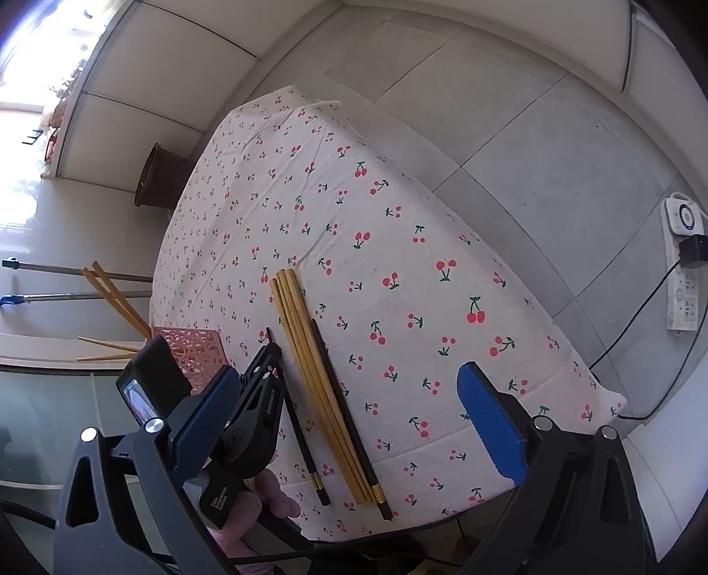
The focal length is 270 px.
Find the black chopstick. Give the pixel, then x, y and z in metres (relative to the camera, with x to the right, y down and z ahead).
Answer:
(305, 450), at (-0.043, 0.157, 0.236)

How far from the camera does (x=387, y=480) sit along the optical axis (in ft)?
0.617

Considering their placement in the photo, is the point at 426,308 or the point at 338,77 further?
the point at 338,77

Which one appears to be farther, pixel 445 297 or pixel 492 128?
pixel 492 128

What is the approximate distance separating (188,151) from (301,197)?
3.635 ft

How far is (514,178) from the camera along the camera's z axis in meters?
0.371

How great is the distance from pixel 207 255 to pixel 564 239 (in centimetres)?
55.4

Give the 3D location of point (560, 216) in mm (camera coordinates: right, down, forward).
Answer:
(337, -121, 326)

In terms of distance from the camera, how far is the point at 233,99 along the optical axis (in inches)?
34.55

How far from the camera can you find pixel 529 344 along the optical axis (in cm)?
14.3

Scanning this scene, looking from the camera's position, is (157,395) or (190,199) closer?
(157,395)

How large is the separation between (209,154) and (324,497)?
0.567 m

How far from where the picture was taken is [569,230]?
0.318 metres

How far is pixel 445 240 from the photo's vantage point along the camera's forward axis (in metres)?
0.181

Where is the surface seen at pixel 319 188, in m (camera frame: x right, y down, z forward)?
(-0.029, -0.102, 0.254)

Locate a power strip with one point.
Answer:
(682,289)

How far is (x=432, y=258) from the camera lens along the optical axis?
185 millimetres

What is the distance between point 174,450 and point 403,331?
6.50 inches

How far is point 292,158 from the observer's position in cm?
28.4
